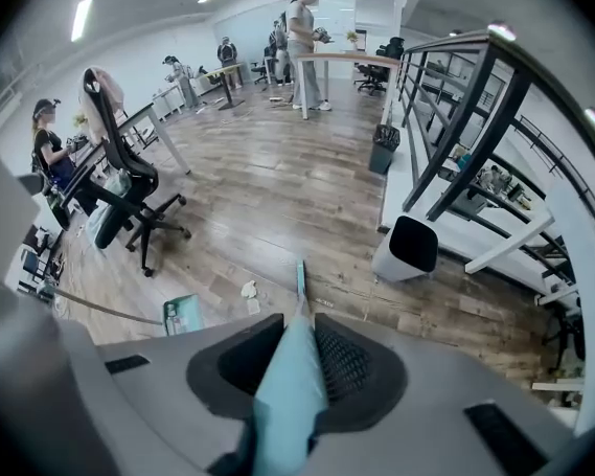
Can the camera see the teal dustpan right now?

yes

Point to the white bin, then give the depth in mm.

408,248, 719 mm

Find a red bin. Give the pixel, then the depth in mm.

no red bin in view

